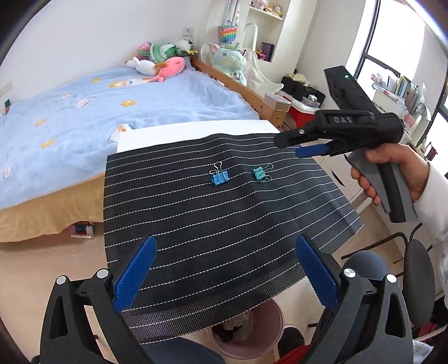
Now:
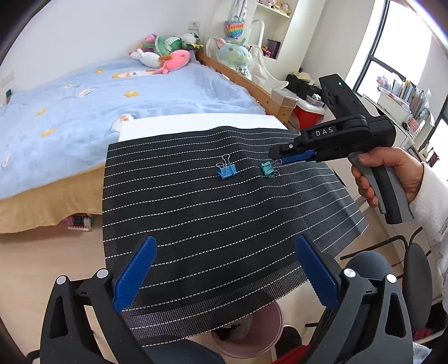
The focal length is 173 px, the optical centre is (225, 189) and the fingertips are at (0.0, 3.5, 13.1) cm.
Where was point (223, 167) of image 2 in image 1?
[216, 174]
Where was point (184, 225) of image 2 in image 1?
[179, 231]
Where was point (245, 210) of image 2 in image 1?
[237, 215]
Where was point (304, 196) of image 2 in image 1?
[296, 199]
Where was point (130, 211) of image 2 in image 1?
[130, 219]
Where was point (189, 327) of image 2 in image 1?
[187, 325]
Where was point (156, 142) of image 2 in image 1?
[152, 152]
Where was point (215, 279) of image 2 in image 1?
[211, 279]
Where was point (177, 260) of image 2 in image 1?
[173, 263]
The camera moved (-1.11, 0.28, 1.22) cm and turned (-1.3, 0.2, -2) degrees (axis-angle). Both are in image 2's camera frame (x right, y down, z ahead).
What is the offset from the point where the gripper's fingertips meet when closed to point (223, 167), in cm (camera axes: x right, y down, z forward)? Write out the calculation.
In image 1: (216, 174)
Lens distortion: small
With the camera's turn undone = (216, 174) rotated by (1.3, -0.2, 2) degrees = (216, 170)
Shift in x = 216 - 223 = -7 px, too small to triangulate
Estimated depth: about 26.3 cm
Right of the camera: about -0.3 cm
Down from the camera: about -3.5 cm
Offset = (right, down, depth) - fingertips = (-0.3, -3.5, 26.3) - (0.0, 3.5, 13.1) = (-0.3, -7.0, 13.2) cm
Is that point where the fingertips would close? no
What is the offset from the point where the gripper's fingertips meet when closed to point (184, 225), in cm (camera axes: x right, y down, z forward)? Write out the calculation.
In image 1: (179, 231)
Lens distortion: small
With the camera's turn undone = (179, 231) rotated by (1.3, -0.2, 2) degrees = (177, 225)
Shift in x = 177 - 184 = -7 px, too small to triangulate
Estimated depth: about 19.2 cm
Right of the camera: about -4.8 cm
Down from the camera: about 4.1 cm
Offset = (right, down, depth) - fingertips = (-4.8, 4.1, 19.2) - (0.0, 3.5, 13.1) = (-4.8, 0.6, 6.1) cm
Is that point where the fingertips would close? no
